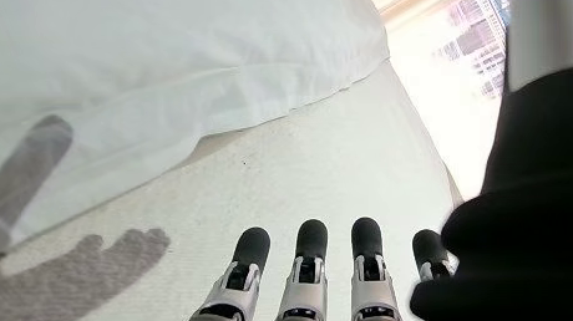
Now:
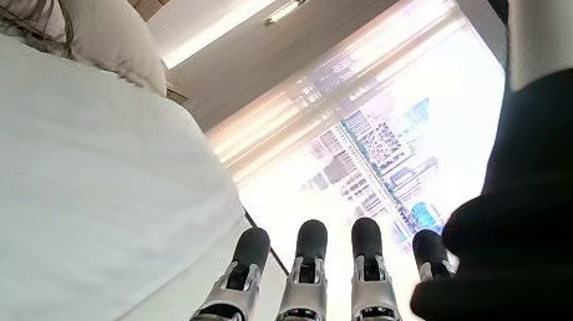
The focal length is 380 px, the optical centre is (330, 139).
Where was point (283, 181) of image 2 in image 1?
[414, 44]
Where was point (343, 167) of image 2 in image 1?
[479, 38]
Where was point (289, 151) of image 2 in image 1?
[425, 13]
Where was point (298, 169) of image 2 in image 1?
[431, 34]
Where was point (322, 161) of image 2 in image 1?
[457, 29]
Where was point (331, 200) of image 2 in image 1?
[461, 72]
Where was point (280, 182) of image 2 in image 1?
[411, 45]
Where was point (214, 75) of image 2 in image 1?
out of view
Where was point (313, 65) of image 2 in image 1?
out of view
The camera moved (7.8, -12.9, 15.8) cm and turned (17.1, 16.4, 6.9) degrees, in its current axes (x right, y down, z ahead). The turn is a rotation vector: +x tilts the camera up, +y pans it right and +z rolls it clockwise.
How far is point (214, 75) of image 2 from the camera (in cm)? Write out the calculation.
In image 1: out of view, so can't triangulate
Depth: about 220.1 cm
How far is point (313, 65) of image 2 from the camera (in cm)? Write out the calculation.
In image 1: out of view, so can't triangulate
Depth: about 228.0 cm
